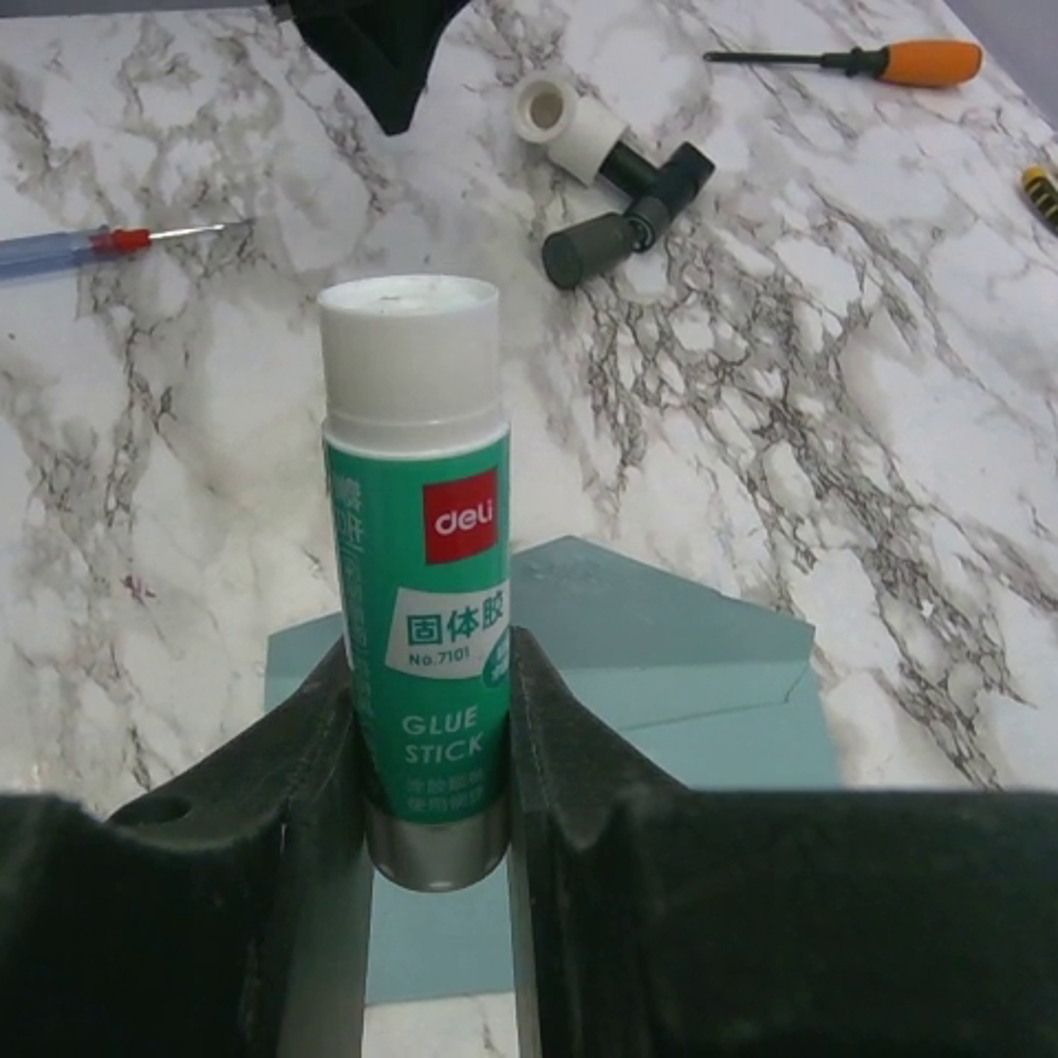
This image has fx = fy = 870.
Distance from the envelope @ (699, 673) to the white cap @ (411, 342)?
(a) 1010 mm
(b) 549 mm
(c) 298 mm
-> (c) 298 mm
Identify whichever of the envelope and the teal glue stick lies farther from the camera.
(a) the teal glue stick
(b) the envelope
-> (b) the envelope
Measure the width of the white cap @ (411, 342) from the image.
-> 16 mm
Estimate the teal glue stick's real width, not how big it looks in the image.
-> 18 mm
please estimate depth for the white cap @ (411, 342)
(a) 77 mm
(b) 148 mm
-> (a) 77 mm
